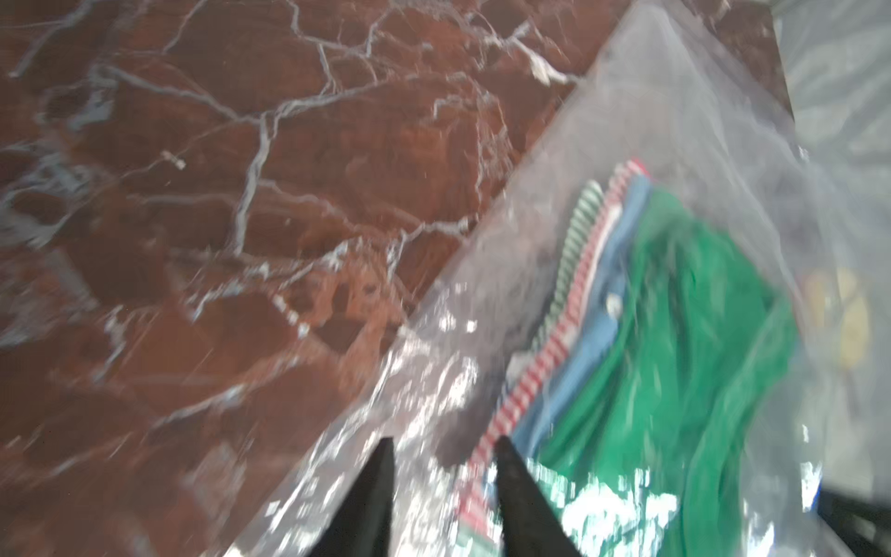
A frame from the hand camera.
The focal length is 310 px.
> how far do the fingers have to go forward to get to the striped cloth at pixel (x=474, y=513)
Reply in plain English.
1.9 inches in the pointing direction.
> How much should the claw move across and up or down to aim at the striped cloth at pixel (x=474, y=513)? Reply in plain English.
Go 0.8 inches to the right and 4.9 inches down.
